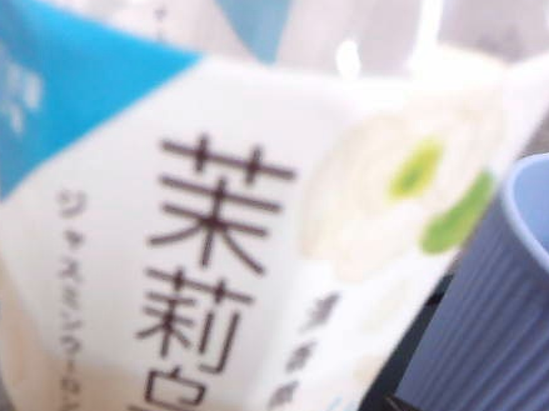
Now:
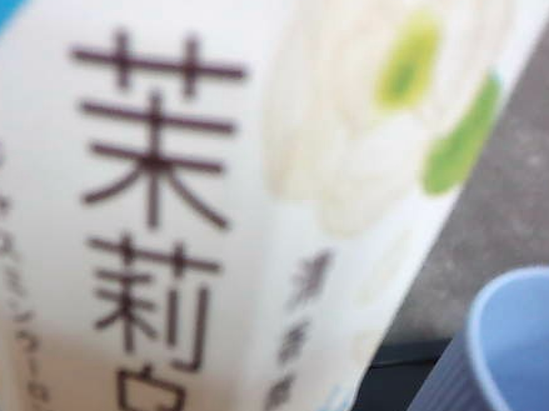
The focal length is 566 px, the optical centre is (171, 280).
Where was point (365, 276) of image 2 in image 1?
moved
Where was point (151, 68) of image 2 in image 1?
moved
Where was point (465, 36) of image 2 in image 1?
moved
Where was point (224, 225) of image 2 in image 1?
moved
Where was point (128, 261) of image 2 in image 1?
moved
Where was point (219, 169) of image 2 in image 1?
moved
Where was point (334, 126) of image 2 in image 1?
moved
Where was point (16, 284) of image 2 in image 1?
moved
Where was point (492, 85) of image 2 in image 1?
moved
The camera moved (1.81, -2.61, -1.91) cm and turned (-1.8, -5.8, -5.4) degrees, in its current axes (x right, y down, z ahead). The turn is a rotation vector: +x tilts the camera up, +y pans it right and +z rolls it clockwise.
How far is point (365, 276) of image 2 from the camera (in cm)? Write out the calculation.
Same point in image 1: it moved, so can't triangulate
Depth by eye ≈ 5.3 cm
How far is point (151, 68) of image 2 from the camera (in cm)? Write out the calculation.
Same point in image 1: it moved, so can't triangulate
Depth by eye ≈ 4.0 cm
